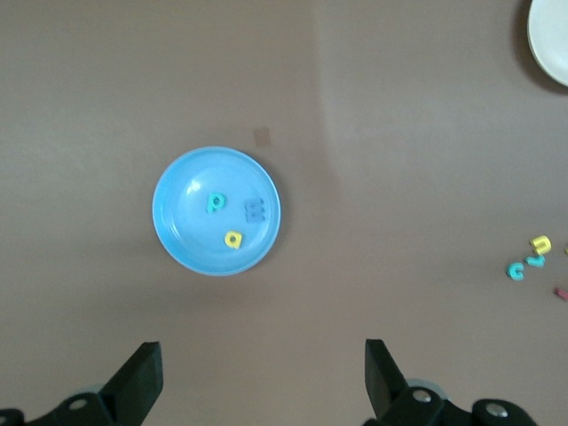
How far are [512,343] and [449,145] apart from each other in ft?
1.129

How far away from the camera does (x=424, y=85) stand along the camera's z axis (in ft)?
1.717

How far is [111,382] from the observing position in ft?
0.383

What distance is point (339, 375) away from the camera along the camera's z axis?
58.1 centimetres

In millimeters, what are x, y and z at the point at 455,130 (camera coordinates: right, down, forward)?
(262, -135, 530)

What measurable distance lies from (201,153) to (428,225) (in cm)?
37.3

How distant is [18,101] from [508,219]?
0.801m

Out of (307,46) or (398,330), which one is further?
(398,330)

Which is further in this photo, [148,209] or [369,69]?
[148,209]

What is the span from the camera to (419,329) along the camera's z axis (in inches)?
22.36

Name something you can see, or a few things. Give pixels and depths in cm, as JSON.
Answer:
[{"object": "blue plate", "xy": [183, 234], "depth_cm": 55.1}]

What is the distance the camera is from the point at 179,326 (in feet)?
1.898

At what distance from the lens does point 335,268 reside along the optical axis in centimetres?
55.9

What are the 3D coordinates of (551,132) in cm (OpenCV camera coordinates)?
(40.9, -13.0, 52.7)

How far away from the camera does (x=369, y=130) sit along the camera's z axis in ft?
1.748

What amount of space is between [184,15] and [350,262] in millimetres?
462

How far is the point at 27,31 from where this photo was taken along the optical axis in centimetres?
52.8
